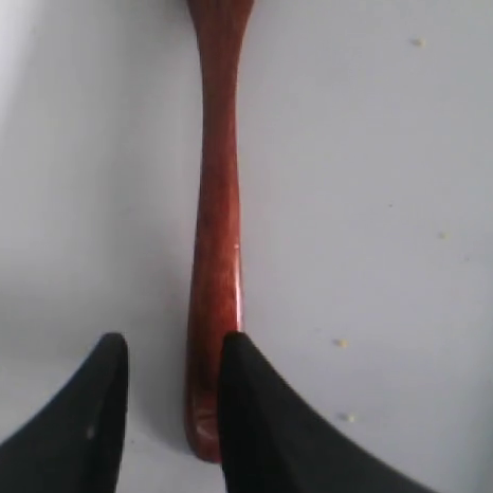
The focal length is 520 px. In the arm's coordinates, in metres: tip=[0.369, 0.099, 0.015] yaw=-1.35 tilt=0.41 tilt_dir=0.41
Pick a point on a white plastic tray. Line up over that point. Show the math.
White plastic tray: pixel (35, 230)
Where the gripper would land: (180, 352)
Gap right in the picture ≈ -0.042 m
Gap up in the picture ≈ 0.033 m
Picture right, in the arm's axes = (cos(yaw), sin(yaw)) = (cos(-1.35), sin(-1.35)) = (0.219, -0.976)
Picture up, in the arm's axes = (-sin(yaw), cos(yaw)) = (0.976, 0.219)
Move = gap right × picture right + gap up × picture up = -0.042 × (0.219, -0.976) + 0.033 × (0.976, 0.219) = (0.023, 0.048) m
New position = tip + move = (0.369, 0.099) + (0.023, 0.048) = (0.392, 0.147) m
Length of the move = √(0.023² + 0.048²) = 0.053 m
Already lined up (within 0.02 m)? 0.053 ≥ 0.02, so no
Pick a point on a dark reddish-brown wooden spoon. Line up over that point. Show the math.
Dark reddish-brown wooden spoon: pixel (220, 20)
Where the gripper would land: (180, 352)
Gap right in the picture ≈ 0.010 m
Gap up in the picture ≈ 0.093 m
Picture right, in the arm's axes = (cos(yaw), sin(yaw)) = (cos(-1.35), sin(-1.35)) = (0.219, -0.976)
Picture up, in the arm's axes = (-sin(yaw), cos(yaw)) = (0.976, 0.219)
Move = gap right × picture right + gap up × picture up = 0.010 × (0.219, -0.976) + 0.093 × (0.976, 0.219) = (0.093, 0.011) m
New position = tip + move = (0.369, 0.099) + (0.093, 0.011) = (0.462, 0.110) m
Length of the move = √(0.093² + 0.011²) = 0.094 m
Already lined up (within 0.02 m)? 0.094 ≥ 0.02, so no
